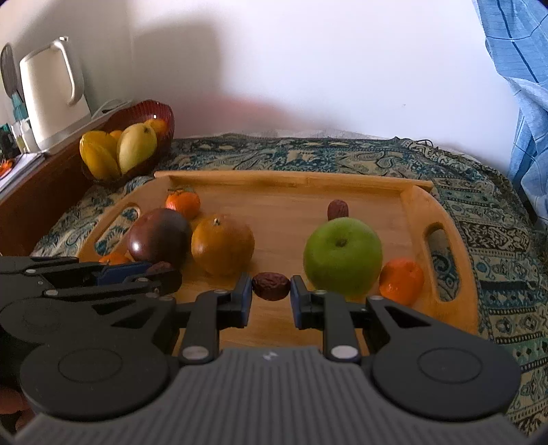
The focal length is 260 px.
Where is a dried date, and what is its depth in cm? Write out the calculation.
Location: (271, 285)
Edges: (271, 272), (271, 301)
Span in the image = 301 − 272 = 29 px
Real span ≈ 1.6 cm
Distance from the camera = focal length × real span ÷ span in the image = 260 × 1.6 ÷ 29 = 14.3 cm
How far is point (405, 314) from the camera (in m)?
0.074
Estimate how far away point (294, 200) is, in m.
0.293
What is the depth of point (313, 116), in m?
0.535
